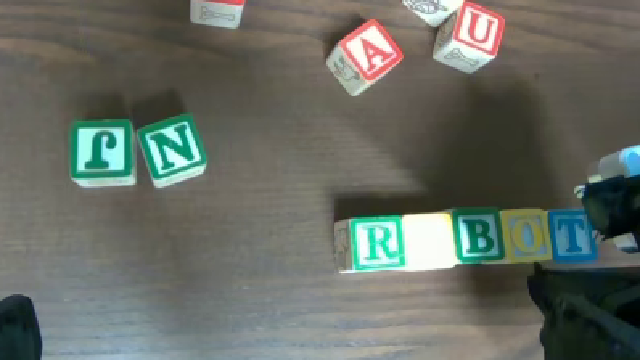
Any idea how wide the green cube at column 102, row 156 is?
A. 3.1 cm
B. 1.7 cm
A.
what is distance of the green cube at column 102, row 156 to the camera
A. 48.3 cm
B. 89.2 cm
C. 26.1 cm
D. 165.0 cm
C.
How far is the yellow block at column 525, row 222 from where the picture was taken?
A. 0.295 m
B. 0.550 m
A.
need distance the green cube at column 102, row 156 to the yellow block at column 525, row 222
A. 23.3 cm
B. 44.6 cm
A.
